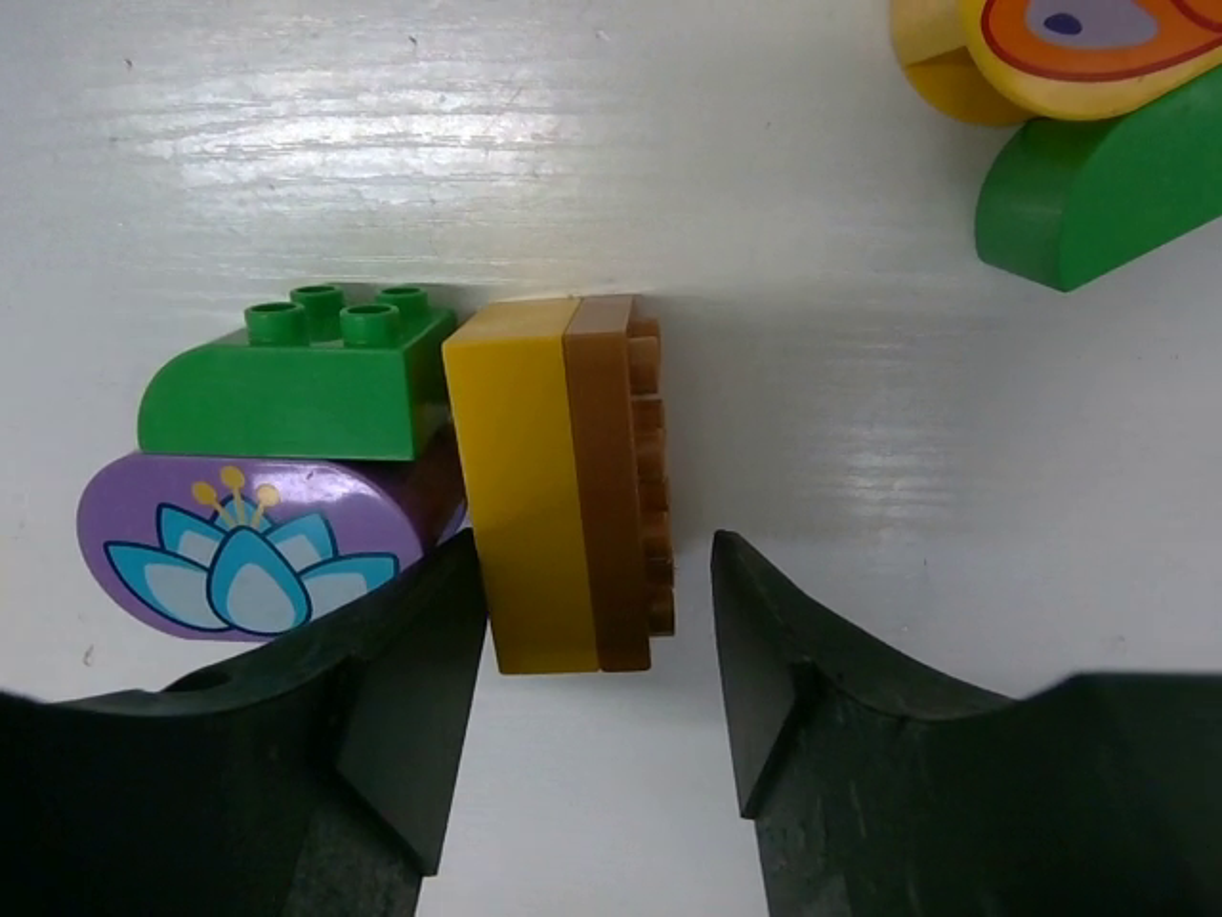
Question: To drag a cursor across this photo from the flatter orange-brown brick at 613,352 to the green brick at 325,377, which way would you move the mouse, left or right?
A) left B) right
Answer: A

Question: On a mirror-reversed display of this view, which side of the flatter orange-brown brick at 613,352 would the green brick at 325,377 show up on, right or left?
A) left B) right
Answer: B

